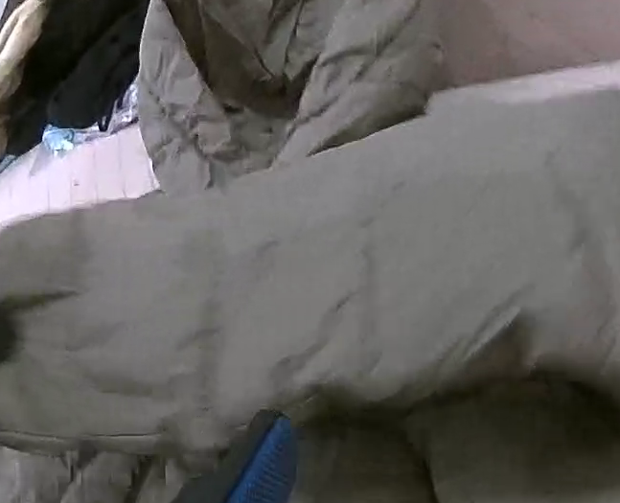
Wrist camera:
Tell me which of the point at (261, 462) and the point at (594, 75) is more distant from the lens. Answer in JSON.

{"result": "point at (594, 75)"}

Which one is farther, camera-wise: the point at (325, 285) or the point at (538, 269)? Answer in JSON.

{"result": "point at (325, 285)"}

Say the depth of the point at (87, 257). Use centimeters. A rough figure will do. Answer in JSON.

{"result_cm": 25}

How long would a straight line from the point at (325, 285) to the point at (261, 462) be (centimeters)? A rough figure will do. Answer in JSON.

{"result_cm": 11}

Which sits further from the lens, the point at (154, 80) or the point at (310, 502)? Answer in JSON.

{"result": "point at (154, 80)"}

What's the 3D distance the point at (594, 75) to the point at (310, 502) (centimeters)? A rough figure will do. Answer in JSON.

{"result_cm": 41}

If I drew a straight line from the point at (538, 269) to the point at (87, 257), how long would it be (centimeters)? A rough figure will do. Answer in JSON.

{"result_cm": 19}

